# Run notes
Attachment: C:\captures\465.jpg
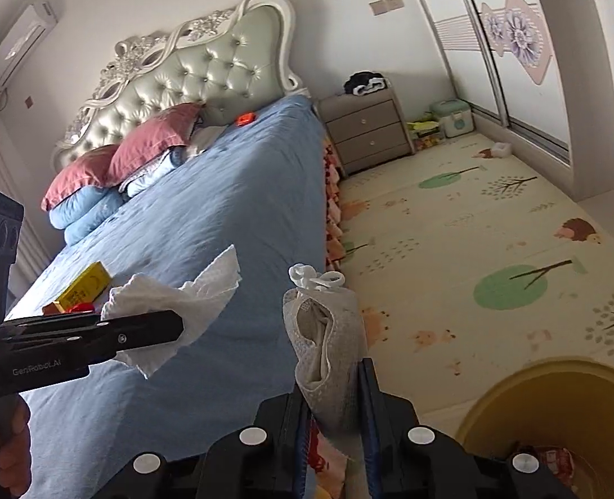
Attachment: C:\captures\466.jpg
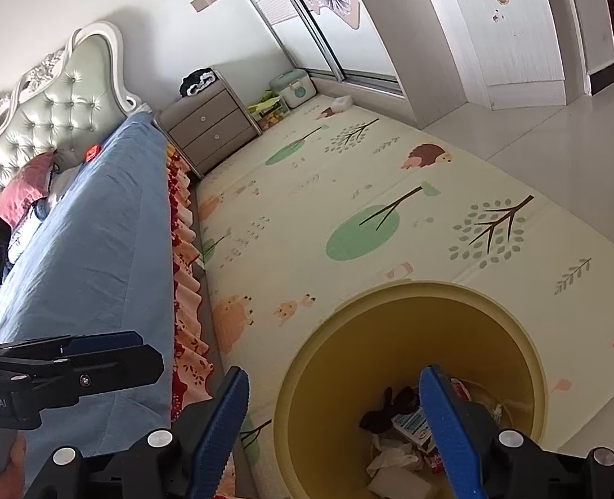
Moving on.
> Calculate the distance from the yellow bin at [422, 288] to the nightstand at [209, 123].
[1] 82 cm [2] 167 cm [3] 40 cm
2
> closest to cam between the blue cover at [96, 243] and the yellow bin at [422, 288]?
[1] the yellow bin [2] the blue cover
1
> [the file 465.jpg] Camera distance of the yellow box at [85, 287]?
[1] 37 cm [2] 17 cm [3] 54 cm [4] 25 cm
3
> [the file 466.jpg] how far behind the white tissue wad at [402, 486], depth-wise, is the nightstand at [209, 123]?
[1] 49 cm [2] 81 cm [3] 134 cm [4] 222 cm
3
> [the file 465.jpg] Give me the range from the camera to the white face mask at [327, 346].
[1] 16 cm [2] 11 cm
2
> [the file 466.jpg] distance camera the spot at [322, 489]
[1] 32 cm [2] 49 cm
1
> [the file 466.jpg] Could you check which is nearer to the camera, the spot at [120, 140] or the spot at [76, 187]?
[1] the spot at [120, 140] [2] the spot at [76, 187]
2
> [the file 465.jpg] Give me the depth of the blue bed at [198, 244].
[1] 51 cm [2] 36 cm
1
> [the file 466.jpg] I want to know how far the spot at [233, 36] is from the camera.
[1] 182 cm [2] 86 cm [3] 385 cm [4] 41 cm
1
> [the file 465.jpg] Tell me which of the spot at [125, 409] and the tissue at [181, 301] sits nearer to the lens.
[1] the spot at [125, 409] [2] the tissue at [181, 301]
2
